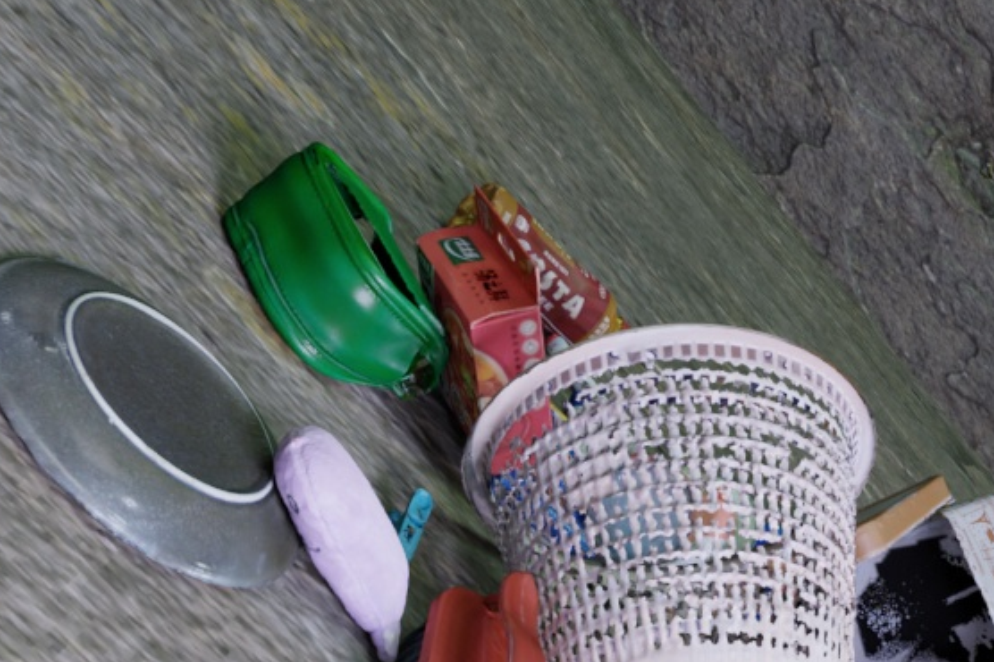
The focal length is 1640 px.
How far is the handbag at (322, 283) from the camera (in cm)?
92.9
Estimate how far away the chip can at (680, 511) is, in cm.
109.4
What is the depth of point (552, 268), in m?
1.23
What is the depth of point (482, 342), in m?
0.93
